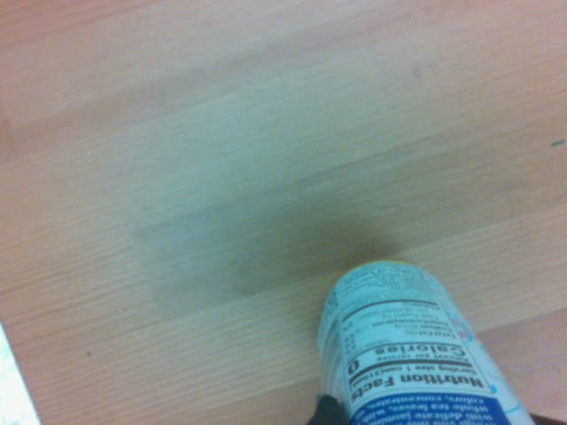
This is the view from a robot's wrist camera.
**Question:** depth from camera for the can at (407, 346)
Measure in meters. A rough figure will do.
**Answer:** About 0.15m

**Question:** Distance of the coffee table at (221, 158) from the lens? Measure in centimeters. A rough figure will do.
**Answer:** About 22cm

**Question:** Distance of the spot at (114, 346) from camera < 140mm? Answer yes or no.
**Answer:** No

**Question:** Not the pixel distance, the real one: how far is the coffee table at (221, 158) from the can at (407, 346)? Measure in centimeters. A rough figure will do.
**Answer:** About 11cm

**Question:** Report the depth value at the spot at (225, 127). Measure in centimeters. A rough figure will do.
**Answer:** About 22cm

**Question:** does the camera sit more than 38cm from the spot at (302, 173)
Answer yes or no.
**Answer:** No

